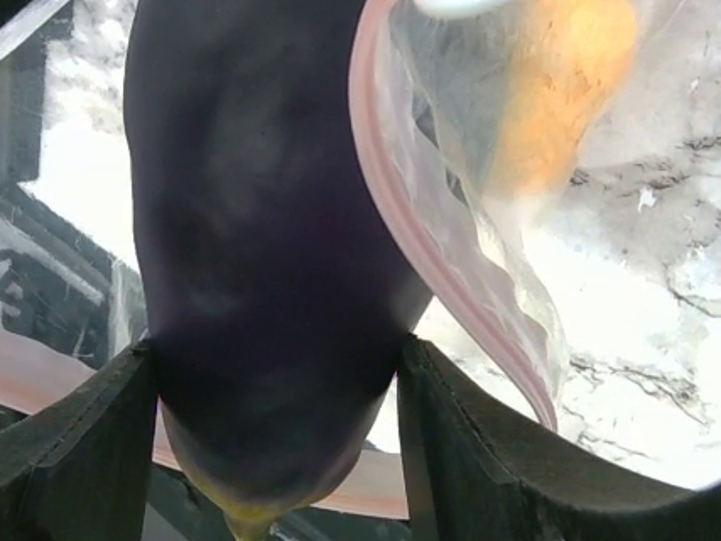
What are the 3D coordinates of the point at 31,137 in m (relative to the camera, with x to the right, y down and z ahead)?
(-0.221, -0.089, 0.429)

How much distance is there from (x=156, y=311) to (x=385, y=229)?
0.049 meters

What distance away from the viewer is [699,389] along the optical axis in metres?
0.271

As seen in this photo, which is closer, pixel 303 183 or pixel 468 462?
pixel 468 462

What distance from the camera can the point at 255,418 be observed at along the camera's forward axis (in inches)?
5.14

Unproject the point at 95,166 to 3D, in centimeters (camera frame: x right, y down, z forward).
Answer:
(-17.0, -6.7, 41.4)

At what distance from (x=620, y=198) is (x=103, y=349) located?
33.8 cm

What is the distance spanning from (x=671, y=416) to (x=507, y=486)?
0.239 m

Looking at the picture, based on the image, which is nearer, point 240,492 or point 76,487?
point 76,487

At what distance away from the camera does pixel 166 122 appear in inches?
4.25

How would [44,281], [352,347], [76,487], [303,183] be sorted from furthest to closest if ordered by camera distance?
[44,281], [352,347], [303,183], [76,487]

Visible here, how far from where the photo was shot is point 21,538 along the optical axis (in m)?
0.069

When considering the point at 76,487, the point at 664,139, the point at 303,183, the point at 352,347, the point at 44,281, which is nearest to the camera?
the point at 76,487

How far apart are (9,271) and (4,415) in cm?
17.7

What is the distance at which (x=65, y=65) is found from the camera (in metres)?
0.406

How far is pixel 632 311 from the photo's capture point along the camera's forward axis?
0.276 meters

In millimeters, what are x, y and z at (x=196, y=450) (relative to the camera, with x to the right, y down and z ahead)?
(-35, 39, 140)

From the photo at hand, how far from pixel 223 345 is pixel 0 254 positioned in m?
0.440

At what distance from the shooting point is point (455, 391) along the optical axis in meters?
0.109

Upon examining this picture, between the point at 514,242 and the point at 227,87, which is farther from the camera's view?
the point at 514,242

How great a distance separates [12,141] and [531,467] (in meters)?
0.440

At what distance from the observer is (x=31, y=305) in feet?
1.558

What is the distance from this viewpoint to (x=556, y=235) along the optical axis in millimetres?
284
